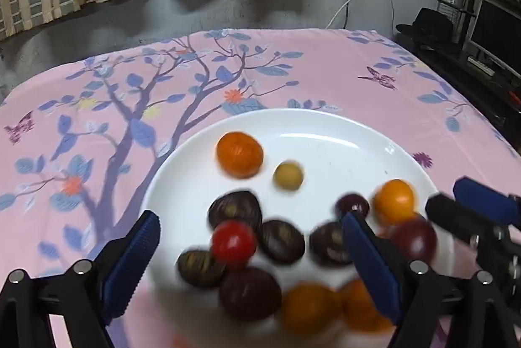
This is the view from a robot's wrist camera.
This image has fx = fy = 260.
* **closer to camera (the small brownish-yellow fruit located at (287,177) vs the plate located at (341,154)):** the small brownish-yellow fruit
